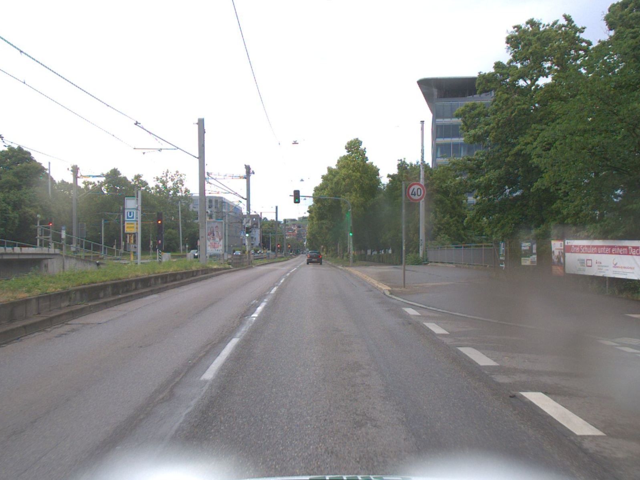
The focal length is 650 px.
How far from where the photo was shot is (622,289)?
59.7 ft

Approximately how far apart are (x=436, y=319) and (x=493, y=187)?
45.8ft

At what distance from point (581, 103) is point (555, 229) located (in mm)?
5761

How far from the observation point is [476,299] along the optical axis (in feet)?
55.6

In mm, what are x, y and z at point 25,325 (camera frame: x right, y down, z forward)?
(-4647, 1278, 10248)

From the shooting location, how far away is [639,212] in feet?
57.5

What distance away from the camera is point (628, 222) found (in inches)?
691

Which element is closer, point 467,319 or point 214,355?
point 214,355

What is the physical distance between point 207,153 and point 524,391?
27.9 meters

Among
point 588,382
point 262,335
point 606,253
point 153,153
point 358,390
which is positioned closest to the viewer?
point 358,390

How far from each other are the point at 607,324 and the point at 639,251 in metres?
5.78

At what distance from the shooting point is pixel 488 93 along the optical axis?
2793cm

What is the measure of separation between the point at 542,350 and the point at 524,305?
6377 mm

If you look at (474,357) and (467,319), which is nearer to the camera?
(474,357)

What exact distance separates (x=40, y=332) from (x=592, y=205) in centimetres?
1695

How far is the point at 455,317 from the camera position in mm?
13976

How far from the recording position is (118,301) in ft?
49.0

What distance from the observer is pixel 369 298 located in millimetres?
17983

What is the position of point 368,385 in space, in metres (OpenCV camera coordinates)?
(0.52, 1.49, 6.98)

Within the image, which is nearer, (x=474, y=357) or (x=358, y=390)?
(x=358, y=390)

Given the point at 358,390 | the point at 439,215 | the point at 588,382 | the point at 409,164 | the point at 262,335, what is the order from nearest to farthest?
the point at 358,390
the point at 588,382
the point at 262,335
the point at 439,215
the point at 409,164

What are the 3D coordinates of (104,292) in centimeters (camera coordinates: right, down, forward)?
(-498, 115, 1497)

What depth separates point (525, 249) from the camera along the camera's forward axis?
23.4 meters
